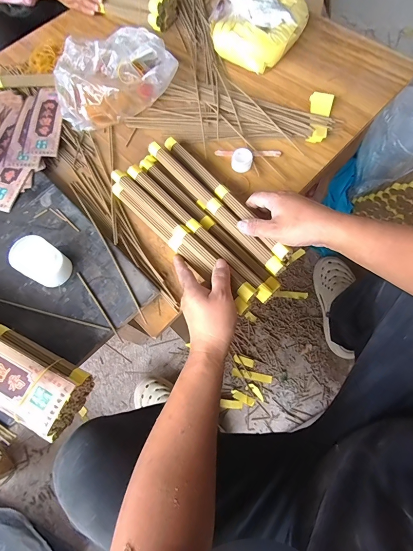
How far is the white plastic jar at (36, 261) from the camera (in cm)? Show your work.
Edge pixels: (13, 243), (67, 280)
True size ~ 9.5 cm
Apparent size = sqrt((67 - 13)**2 + (280 - 243)**2) = 65 px
Focal length ~ 290 px
Distance from the camera = focal length * true size / apparent size = 290 * 9.5 / 65 = 42.4 cm
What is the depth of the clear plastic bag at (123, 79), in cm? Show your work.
Edge pixels: (53, 71), (177, 70)
True size ~ 24.7 cm
Apparent size = sqrt((177 - 53)**2 + (71 - 70)**2) = 124 px
Distance from the camera = focal length * true size / apparent size = 290 * 24.7 / 124 = 57.8 cm
